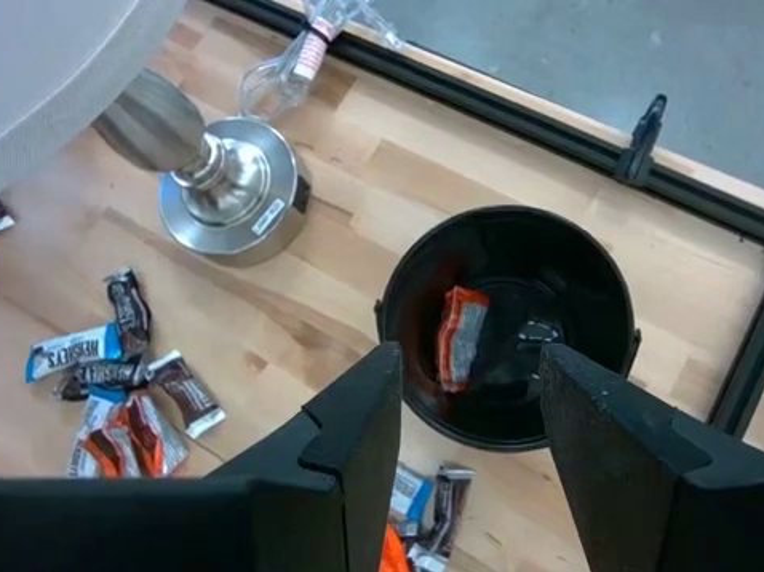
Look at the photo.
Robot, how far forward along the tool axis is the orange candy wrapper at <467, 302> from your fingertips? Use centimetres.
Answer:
28.1 centimetres
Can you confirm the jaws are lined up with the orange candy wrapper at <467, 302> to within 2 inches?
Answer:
no
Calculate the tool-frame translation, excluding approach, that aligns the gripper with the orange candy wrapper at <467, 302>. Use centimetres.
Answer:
right by 1.3 centimetres and down by 10.0 centimetres
